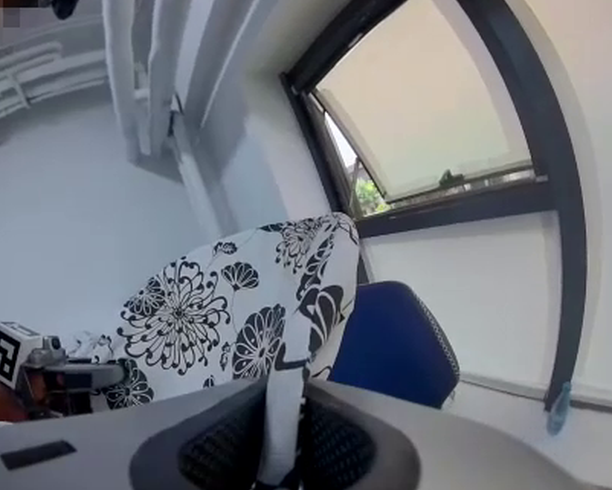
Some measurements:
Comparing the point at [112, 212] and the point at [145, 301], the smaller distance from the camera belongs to the point at [145, 301].
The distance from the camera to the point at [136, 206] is 1.43 meters.
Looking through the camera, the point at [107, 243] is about 1.31 meters away.
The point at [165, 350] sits 0.22 meters from the camera.
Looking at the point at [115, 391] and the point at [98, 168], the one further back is the point at [98, 168].
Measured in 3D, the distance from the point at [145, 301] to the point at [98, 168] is 1.82 meters.
